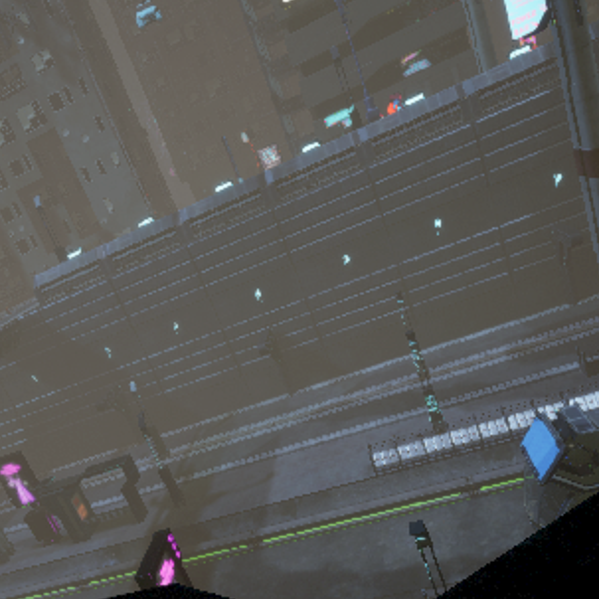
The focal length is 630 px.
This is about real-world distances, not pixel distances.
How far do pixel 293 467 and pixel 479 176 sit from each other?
2004 cm

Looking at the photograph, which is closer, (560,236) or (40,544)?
(40,544)

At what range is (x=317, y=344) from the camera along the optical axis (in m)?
43.4

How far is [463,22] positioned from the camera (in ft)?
163

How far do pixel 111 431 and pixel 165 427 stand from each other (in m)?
4.33

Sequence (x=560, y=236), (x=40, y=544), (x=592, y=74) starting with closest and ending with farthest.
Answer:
1. (x=592, y=74)
2. (x=40, y=544)
3. (x=560, y=236)

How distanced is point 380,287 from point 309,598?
22546 millimetres

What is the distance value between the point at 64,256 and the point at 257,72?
127 feet

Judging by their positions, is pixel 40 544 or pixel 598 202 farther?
pixel 40 544

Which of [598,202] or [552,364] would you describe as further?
[552,364]

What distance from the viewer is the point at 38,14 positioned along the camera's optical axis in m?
53.2

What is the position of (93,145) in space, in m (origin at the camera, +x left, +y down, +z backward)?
(17.69, -12.56, -55.28)

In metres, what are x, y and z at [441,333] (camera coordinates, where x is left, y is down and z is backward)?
(-8.88, 2.61, -43.04)

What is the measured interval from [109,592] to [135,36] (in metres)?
65.7

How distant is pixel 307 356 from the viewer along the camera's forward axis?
1727 inches

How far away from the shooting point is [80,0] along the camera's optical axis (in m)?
59.1

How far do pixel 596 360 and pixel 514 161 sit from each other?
13.6 m

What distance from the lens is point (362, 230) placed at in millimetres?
41557

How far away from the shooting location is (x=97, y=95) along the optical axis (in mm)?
54694

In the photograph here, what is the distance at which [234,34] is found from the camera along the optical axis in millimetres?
75435

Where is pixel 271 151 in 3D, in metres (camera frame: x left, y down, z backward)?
(3.83, -16.07, -77.97)

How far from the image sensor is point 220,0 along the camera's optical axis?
2947 inches

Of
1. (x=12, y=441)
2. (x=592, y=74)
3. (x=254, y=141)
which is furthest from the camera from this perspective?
(x=254, y=141)
